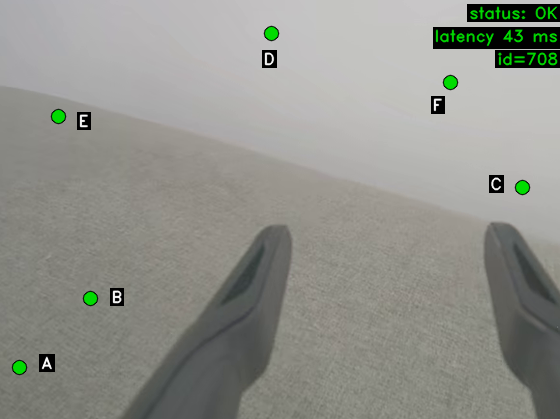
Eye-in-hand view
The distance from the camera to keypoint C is 48.0 cm.
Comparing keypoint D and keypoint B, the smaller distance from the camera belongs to keypoint B.
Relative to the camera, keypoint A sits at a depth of 25.6 cm.
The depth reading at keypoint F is 45.8 cm.
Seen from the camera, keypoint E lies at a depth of 49.1 cm.
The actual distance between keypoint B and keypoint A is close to 4.5 cm.
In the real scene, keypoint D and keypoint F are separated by 20.7 cm, point to point.
